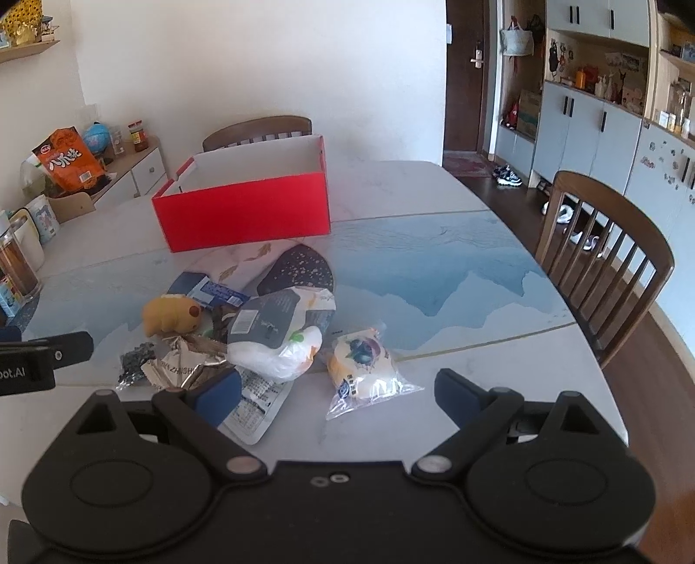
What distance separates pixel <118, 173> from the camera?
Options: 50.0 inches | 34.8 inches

34.8 inches

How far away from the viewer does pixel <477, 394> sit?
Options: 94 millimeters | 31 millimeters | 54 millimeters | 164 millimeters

94 millimeters

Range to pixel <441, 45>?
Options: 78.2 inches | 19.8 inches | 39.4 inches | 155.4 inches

39.4 inches

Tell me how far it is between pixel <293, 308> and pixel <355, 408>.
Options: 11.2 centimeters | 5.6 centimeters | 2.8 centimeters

11.2 centimeters

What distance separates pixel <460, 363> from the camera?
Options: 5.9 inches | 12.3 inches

12.3 inches

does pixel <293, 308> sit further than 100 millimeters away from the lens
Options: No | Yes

Yes

